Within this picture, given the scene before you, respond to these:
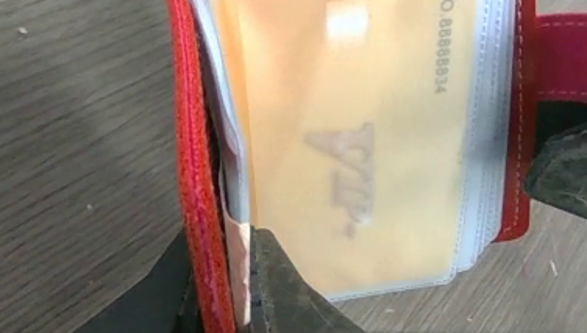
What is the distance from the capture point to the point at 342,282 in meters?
0.177

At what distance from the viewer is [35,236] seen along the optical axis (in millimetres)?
170

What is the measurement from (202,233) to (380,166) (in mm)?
69

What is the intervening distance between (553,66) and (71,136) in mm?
126

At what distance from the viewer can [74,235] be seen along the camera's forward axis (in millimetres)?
178

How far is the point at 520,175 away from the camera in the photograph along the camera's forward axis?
0.571ft

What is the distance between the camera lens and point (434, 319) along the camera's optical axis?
285 millimetres

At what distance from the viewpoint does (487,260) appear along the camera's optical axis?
33.1cm

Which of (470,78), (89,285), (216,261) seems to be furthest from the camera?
(89,285)

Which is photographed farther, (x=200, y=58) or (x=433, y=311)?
(x=433, y=311)

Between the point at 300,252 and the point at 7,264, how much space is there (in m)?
0.073

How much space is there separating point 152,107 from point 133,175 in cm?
2.5

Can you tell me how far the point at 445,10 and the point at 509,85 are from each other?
28 mm

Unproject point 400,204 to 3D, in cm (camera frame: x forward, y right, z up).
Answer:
(16.9, 2.6, -0.9)

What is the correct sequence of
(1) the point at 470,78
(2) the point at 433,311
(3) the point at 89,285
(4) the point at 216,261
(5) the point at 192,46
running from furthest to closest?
1. (2) the point at 433,311
2. (3) the point at 89,285
3. (1) the point at 470,78
4. (5) the point at 192,46
5. (4) the point at 216,261

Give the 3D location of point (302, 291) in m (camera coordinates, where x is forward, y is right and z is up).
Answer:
(0.102, 0.001, -0.019)

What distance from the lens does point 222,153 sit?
0.434ft

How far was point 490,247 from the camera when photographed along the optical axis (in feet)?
1.101

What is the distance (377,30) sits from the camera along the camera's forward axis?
0.143 meters

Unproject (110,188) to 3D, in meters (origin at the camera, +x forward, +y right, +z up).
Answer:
(0.190, -0.053, -0.006)

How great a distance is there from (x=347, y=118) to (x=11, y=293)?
0.092 meters

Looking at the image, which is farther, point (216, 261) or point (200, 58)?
point (200, 58)

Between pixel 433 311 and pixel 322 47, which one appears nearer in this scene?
pixel 322 47
